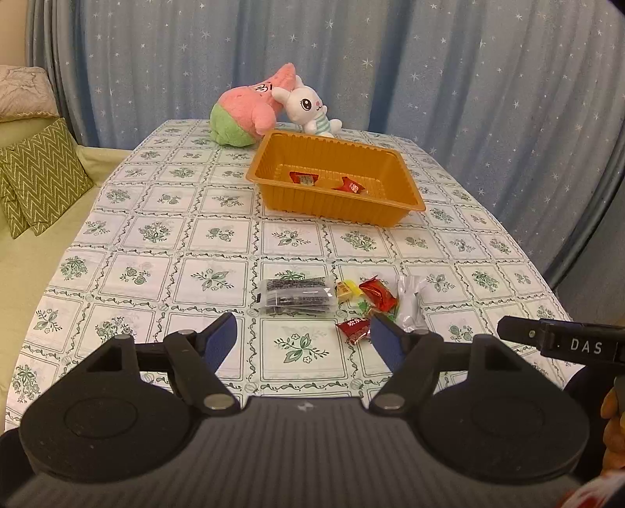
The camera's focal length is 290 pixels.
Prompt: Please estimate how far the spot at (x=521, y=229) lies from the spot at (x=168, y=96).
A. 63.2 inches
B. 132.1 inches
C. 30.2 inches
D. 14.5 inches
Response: A

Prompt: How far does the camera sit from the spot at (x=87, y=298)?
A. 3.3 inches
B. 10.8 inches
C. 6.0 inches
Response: B

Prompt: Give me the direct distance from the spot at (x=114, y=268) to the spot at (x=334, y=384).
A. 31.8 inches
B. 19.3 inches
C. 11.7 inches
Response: C

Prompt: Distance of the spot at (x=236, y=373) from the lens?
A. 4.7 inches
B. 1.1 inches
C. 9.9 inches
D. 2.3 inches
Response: C

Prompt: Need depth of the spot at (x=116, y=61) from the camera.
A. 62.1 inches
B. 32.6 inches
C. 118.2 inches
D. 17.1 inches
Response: B

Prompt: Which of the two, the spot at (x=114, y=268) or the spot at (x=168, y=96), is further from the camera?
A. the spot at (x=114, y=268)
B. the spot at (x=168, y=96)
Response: B

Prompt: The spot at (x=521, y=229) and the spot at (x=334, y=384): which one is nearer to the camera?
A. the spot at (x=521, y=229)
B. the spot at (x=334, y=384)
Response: B

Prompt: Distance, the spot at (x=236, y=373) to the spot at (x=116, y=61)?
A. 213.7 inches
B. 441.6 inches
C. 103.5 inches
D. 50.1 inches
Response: D

